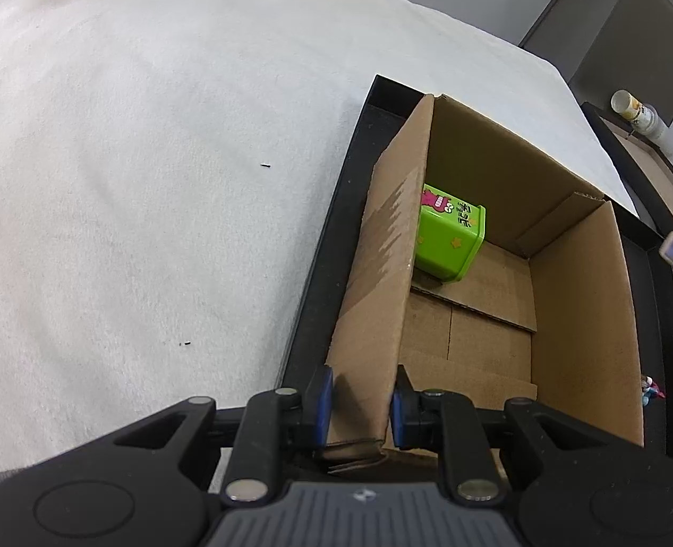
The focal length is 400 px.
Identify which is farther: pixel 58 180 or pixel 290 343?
pixel 58 180

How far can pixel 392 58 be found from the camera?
42.3cm

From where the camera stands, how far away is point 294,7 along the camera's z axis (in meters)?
0.428

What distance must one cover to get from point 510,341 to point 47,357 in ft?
0.957

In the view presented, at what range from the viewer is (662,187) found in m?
0.639

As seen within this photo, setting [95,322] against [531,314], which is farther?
[531,314]

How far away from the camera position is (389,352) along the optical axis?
0.429 feet

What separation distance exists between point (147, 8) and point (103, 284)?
367 mm

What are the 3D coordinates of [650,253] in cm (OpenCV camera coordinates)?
(39.7, -2.8, 38.6)

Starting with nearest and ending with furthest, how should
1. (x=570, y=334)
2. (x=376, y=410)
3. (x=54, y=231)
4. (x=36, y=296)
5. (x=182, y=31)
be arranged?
(x=376, y=410) < (x=36, y=296) < (x=54, y=231) < (x=570, y=334) < (x=182, y=31)

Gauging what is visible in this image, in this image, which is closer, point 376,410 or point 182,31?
point 376,410

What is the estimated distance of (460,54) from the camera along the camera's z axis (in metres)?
0.493

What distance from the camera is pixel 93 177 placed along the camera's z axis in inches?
8.92

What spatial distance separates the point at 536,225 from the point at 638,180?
448 millimetres

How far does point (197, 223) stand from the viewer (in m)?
0.235

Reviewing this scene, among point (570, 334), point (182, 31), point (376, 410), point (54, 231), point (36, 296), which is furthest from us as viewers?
point (182, 31)

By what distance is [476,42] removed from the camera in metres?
0.546

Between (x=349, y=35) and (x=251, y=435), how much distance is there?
0.476 m

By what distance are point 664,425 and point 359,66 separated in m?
0.509

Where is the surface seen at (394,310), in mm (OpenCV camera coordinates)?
(21, 13, 140)

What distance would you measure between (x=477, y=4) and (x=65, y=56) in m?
1.587

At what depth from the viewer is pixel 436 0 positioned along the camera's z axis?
4.273ft

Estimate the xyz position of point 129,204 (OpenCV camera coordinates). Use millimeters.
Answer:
(-133, -44, 226)
